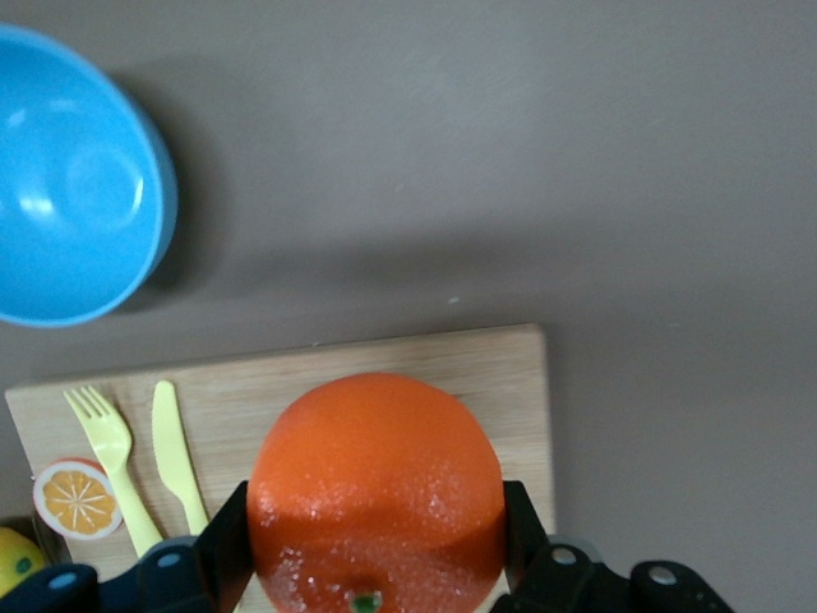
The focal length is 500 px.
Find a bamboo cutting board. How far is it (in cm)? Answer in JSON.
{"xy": [231, 399], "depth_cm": 30.2}
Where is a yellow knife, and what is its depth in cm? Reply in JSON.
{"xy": [171, 454], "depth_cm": 30.9}
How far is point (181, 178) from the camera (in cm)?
28.1
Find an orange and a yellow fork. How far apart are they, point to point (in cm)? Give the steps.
Orange: pixel (375, 503), depth ≈ 11.4 cm
Yellow fork: pixel (106, 431), depth ≈ 30.2 cm
Offset in the image plane ≈ 18.2 cm
Depth offset = 30.2 − 11.4 = 18.8 cm
Total distance = √(offset in the image plane² + depth offset²) = √(18.2² + 18.8²) = 26.2 cm
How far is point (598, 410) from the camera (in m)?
0.314
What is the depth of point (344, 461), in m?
0.118
